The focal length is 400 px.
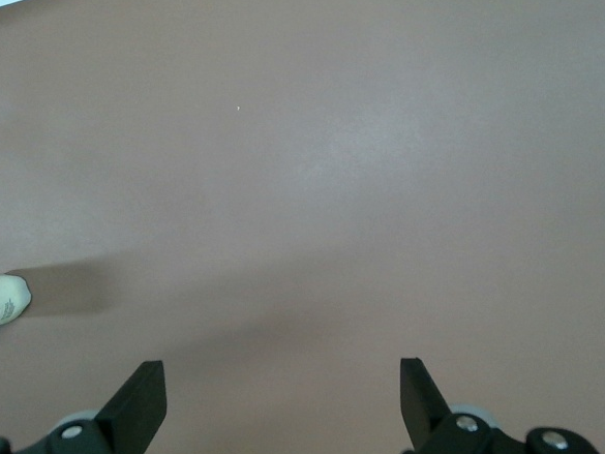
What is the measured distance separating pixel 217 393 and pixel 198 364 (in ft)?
0.179

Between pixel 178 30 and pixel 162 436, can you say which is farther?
pixel 162 436

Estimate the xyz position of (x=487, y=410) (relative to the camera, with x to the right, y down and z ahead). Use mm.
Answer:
(286, 283, 614)

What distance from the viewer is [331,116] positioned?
59.1 centimetres

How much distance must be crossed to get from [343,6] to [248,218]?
1.127 ft

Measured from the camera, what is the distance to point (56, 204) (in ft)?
2.009

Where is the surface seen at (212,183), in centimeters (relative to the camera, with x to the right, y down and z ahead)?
(-13.5, -6.5, 60.3)

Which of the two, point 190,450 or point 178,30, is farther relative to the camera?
point 190,450

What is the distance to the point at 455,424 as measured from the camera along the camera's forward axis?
4.14 inches

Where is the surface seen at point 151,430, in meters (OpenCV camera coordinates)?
(-0.052, 0.071, 0.140)

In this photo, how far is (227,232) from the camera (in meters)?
0.607

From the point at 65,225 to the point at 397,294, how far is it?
20.35 inches

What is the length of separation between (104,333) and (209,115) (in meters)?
0.372

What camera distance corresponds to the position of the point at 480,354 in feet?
1.995

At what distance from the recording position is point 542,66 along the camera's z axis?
0.577 meters

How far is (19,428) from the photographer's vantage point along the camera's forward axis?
638mm

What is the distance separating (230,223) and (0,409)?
467 millimetres

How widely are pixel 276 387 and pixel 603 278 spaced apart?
20.68 inches

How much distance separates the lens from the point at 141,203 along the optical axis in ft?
1.995

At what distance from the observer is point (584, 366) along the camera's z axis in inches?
23.80
